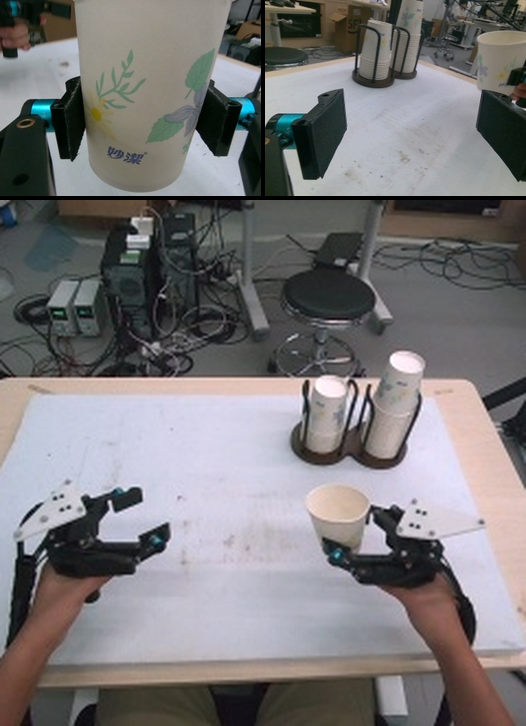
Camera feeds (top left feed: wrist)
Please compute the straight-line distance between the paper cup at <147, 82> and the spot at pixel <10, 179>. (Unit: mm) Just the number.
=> 50
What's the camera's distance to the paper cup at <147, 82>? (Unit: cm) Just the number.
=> 6
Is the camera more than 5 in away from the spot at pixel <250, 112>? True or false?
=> false
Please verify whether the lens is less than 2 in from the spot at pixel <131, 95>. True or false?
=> false
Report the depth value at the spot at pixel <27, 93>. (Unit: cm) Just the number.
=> 32
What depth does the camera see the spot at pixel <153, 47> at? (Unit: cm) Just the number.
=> 6
